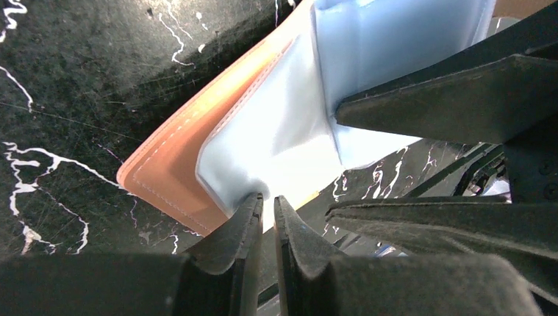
### What is the distance between the camera and the point at (245, 158)?
0.12 m

### What is the distance between the camera and the point at (458, 161)?
0.33 m

### What is the distance between the camera and the point at (167, 247)?
0.14 m

### What is the distance between the camera and the point at (489, 71)?
0.10 m

